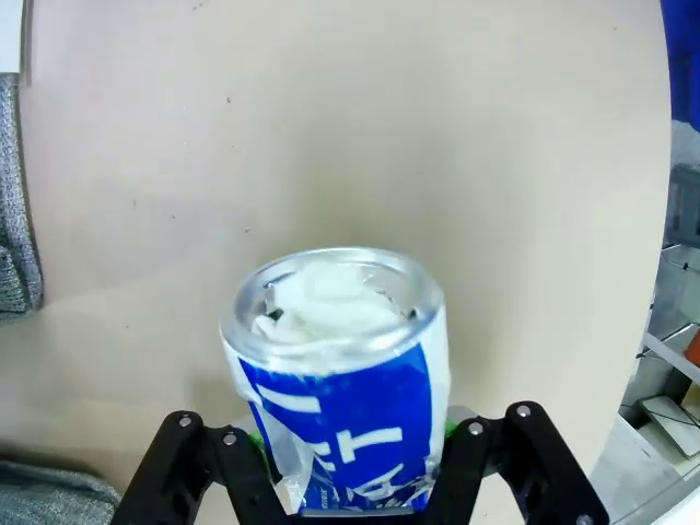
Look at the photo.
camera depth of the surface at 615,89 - 140 millimeters
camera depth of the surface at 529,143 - 143 millimeters
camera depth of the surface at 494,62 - 130 millimeters
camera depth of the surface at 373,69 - 125 millimeters
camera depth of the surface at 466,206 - 147 millimeters
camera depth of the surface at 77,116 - 112 millimeters
